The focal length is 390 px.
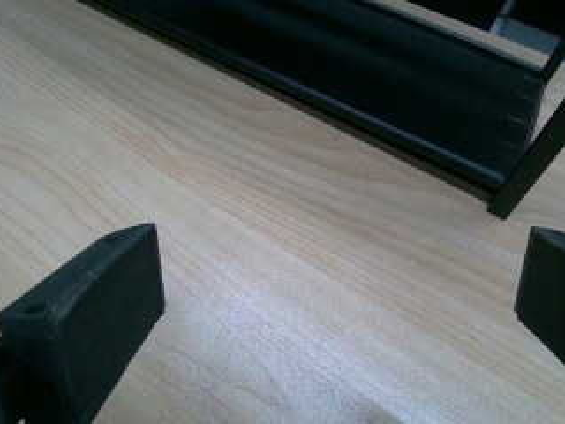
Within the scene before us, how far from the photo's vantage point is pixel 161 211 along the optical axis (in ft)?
0.321

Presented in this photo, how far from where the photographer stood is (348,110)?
0.132 m

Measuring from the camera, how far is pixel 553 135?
97 millimetres

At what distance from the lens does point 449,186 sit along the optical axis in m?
0.125

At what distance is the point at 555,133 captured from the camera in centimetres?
9.7

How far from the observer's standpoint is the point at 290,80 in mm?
139

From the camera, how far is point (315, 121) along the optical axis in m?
0.138

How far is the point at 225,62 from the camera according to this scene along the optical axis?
14.9 cm

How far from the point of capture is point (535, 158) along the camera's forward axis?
102 mm
